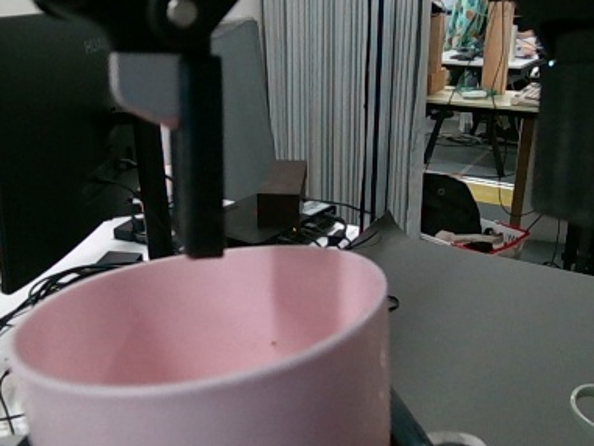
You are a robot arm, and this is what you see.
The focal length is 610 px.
- Between pixel (577, 217) and the cup at (208, 418), what's the distance?
- 12.9 cm
- Which has more distance from the camera: the cup at (208, 418) or pixel (554, 357)?
- pixel (554, 357)
- For the log: distance between pixel (194, 440) and pixel (209, 332)?
- 6.2 cm
- Looking at this photo, what's the depth of pixel (198, 396)?
- 8.5 cm
